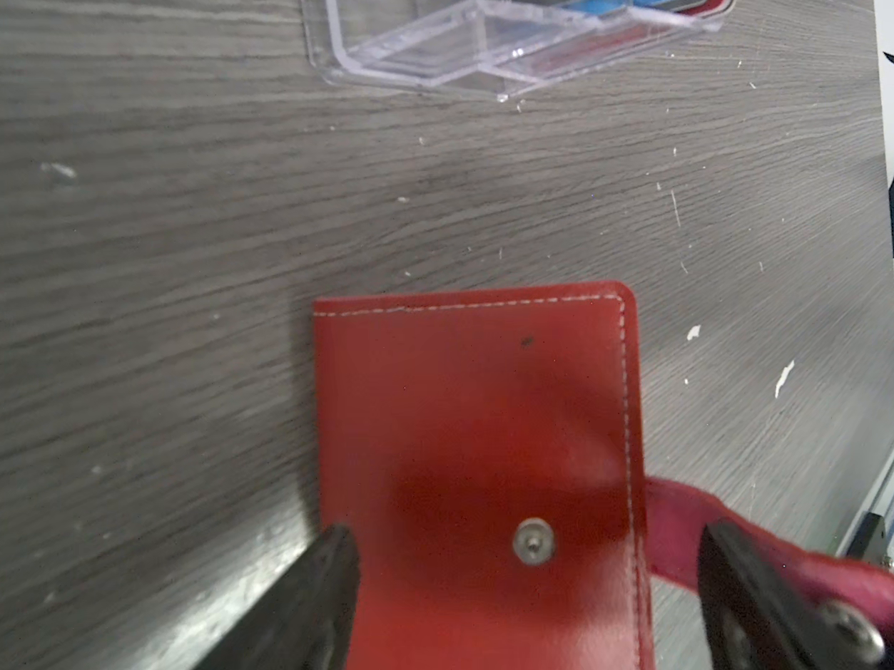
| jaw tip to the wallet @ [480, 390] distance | 3.2 cm. |
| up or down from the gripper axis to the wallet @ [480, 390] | Up. |
